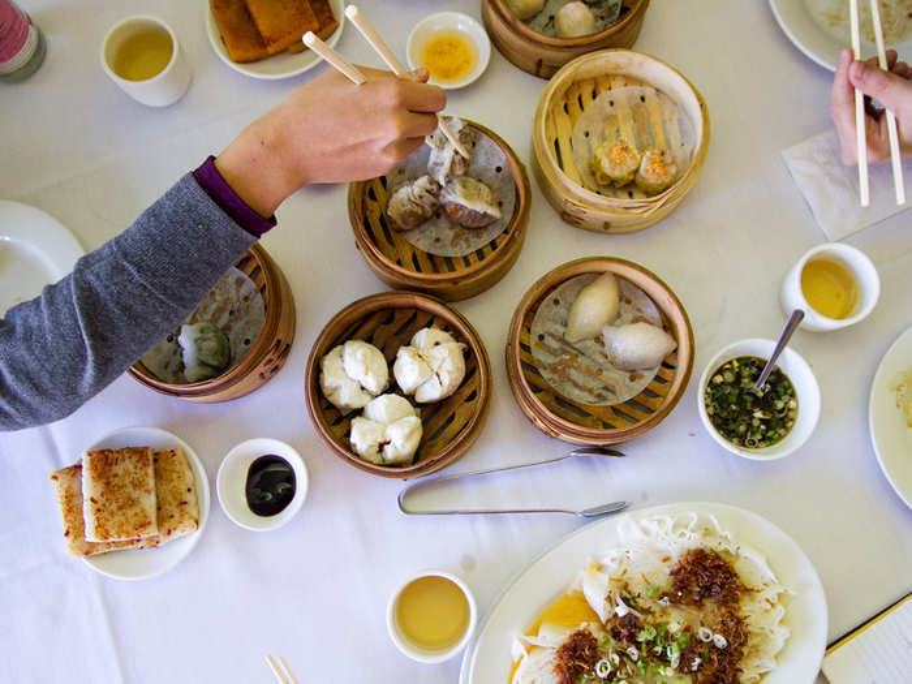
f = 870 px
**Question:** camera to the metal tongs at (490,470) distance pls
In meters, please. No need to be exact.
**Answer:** approximately 0.75 metres

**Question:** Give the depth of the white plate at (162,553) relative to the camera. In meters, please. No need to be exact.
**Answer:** approximately 0.73 metres

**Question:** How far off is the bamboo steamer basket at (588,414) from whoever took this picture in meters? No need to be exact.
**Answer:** approximately 0.74 metres

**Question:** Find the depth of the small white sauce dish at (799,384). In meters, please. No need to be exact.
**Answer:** approximately 0.73 metres

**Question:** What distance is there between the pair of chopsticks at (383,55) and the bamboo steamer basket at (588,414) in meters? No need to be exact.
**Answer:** approximately 0.34 metres

